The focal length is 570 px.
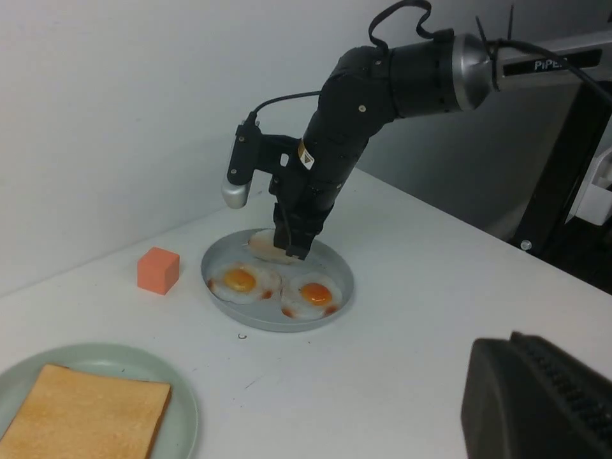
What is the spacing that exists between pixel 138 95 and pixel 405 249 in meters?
0.413

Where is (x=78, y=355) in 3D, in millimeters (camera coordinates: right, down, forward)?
(-217, 120, 541)

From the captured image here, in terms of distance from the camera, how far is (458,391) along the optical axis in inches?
23.52

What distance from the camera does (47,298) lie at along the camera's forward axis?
620 millimetres

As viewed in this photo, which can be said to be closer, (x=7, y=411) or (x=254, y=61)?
(x=7, y=411)

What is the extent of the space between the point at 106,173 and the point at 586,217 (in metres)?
0.684

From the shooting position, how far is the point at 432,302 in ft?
2.353

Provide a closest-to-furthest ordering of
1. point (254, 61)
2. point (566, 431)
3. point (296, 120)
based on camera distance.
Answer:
point (566, 431)
point (254, 61)
point (296, 120)

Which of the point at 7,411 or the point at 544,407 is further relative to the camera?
the point at 7,411

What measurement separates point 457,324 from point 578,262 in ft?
1.078

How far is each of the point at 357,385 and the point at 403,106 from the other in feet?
0.931

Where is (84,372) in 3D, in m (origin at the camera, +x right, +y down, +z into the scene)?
(-0.207, 0.134, 0.531)

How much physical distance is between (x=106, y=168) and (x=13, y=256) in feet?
0.441

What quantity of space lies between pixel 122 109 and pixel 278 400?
34.3 centimetres

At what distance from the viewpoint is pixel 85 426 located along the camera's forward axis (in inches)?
18.26

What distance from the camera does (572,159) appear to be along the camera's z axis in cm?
80.4

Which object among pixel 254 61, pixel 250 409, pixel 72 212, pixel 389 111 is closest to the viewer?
pixel 389 111

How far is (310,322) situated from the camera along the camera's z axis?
63.0 centimetres

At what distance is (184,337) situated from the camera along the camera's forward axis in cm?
59.9

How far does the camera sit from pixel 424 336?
0.661 metres

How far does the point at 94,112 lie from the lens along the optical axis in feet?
1.923

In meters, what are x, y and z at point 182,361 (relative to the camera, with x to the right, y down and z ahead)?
(-0.124, 0.133, 0.571)

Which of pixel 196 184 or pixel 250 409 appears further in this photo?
pixel 196 184
